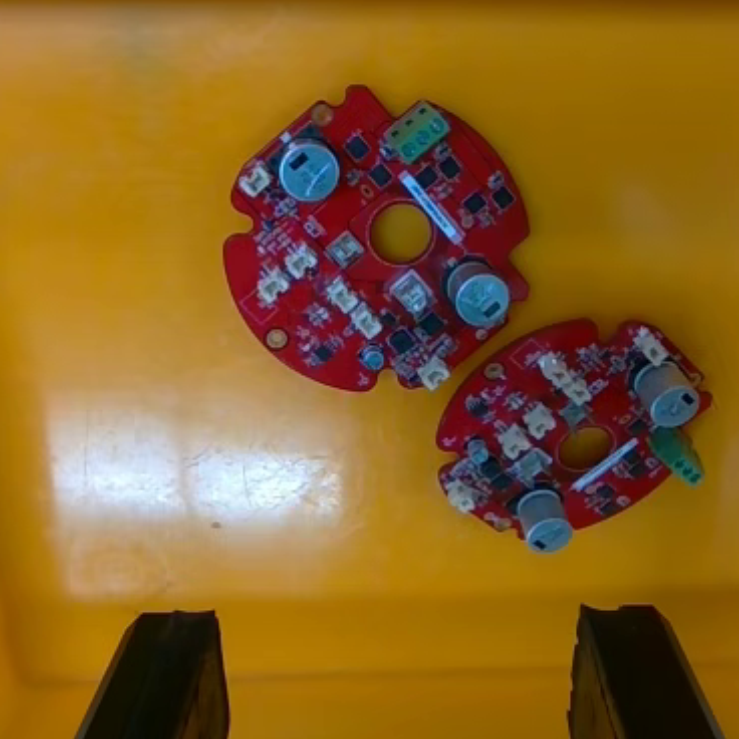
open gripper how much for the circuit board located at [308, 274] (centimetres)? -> Approx. 9.1 cm.
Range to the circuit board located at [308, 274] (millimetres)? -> Approx. 237 mm.
